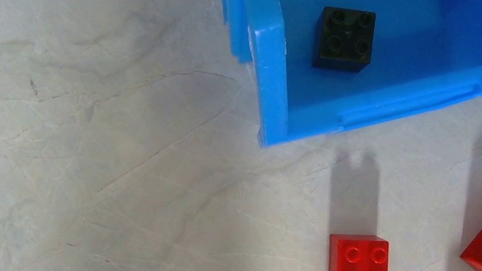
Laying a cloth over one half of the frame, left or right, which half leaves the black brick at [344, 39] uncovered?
left

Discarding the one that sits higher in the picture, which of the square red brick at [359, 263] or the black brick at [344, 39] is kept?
the square red brick

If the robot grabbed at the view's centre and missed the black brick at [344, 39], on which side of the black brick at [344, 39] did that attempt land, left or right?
left

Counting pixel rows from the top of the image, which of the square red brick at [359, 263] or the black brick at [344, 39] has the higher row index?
the square red brick

